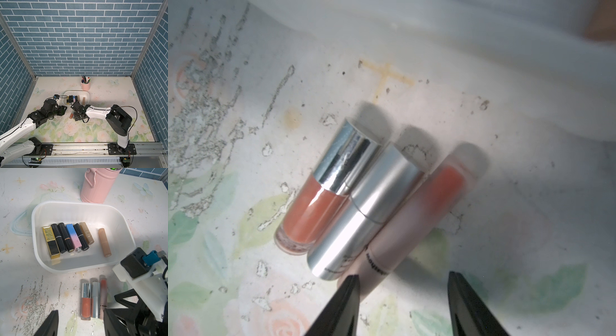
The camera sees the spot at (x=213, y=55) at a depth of 13.4cm.
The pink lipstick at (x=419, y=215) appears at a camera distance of 9.1cm.
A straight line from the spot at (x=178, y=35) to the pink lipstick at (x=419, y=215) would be 20.0cm long.
